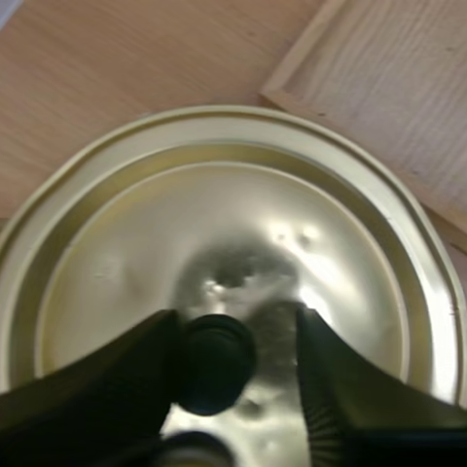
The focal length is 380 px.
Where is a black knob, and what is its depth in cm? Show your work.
Position in the image: (216, 359)
Endpoints: (184, 409), (237, 320)
Size in pixels = √((237 − 184)² + (409 − 320)²) = 104 px
Real size ≈ 3.1 cm
Distance = focal length × real size / size in pixels = 380 × 3.1 / 104 = 11.3 cm
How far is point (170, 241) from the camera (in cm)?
14.2
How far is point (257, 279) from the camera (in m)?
0.14
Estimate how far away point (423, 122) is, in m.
0.21
